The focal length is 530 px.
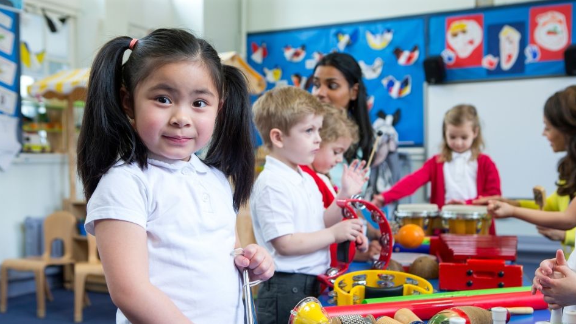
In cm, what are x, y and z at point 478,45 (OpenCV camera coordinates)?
(175, -107, 491)

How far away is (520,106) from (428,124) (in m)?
0.81

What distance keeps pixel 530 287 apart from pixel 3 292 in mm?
3918

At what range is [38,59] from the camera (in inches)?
185

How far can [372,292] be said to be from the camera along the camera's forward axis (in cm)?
128

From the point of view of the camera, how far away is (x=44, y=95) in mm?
4335

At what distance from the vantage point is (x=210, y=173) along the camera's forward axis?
114 cm

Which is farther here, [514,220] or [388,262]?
[514,220]

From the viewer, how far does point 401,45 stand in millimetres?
5212

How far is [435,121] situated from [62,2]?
3.59 metres

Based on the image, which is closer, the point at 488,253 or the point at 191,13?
the point at 488,253

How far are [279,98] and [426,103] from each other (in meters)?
3.66

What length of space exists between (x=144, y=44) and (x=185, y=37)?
0.26ft

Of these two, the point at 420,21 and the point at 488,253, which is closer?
the point at 488,253

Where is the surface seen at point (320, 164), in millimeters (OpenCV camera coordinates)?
(120, 8, 1979)

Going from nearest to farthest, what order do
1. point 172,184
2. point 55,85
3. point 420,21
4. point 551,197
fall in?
1. point 172,184
2. point 551,197
3. point 55,85
4. point 420,21

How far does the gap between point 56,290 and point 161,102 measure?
14.1 ft

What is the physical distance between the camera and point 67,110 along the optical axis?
4566 millimetres

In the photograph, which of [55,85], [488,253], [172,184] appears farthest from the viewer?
[55,85]

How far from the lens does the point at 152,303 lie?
2.89ft

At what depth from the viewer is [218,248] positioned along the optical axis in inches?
41.1

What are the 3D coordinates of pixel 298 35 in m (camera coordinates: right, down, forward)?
(0.11, -1.36, 5.74)

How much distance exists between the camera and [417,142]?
16.8ft
